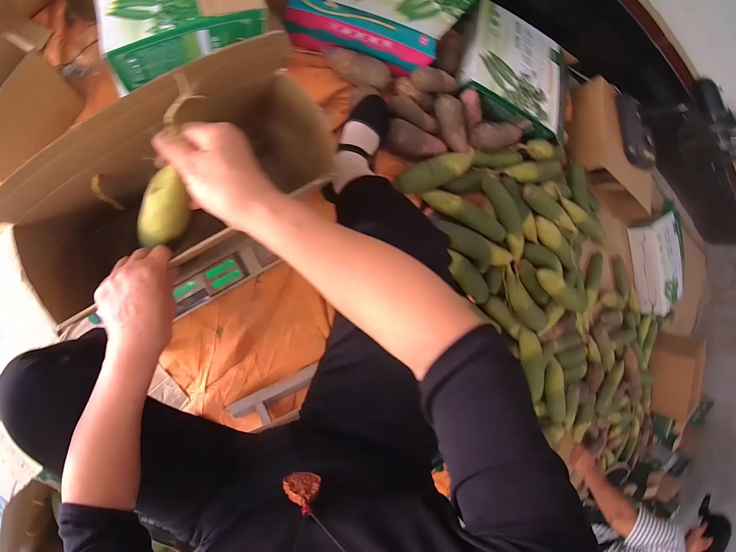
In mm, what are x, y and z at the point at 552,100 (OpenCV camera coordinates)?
(529, -467, 784)

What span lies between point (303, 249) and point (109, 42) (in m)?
0.469

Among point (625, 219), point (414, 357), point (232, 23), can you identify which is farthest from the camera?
point (625, 219)

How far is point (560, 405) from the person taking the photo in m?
0.878

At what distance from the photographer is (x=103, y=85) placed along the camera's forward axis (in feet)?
1.991

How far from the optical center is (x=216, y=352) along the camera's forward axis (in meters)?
0.659

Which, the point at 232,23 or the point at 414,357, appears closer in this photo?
the point at 414,357

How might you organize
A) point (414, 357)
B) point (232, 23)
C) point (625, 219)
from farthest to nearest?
1. point (625, 219)
2. point (232, 23)
3. point (414, 357)

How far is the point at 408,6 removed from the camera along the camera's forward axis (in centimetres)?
58.4

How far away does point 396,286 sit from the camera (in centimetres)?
25.4

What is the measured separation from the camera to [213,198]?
0.241 m

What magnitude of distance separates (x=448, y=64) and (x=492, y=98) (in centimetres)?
17.6

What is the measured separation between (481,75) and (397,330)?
738 mm

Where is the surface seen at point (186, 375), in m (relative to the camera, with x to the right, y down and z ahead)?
(-0.377, 0.215, 0.652)

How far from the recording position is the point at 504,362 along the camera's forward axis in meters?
0.248

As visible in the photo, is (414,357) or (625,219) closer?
(414,357)

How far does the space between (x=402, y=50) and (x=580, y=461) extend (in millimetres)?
1329

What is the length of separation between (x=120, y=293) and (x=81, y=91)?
65.6 cm

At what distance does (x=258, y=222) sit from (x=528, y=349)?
2.542ft

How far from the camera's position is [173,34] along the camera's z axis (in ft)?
1.213

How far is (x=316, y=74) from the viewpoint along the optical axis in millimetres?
703

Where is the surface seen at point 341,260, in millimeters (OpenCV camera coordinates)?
(-19, -11, 254)
